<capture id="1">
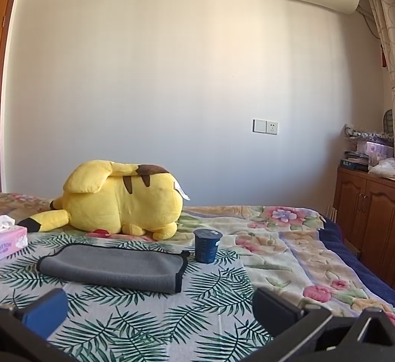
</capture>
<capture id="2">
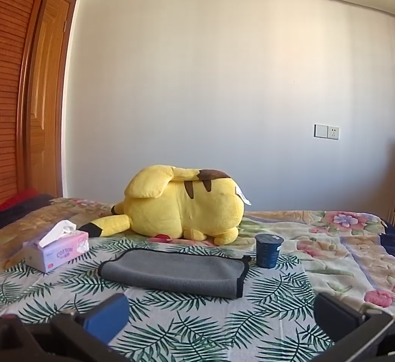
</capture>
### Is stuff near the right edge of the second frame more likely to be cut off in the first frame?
No

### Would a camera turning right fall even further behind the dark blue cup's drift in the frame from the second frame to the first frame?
Yes

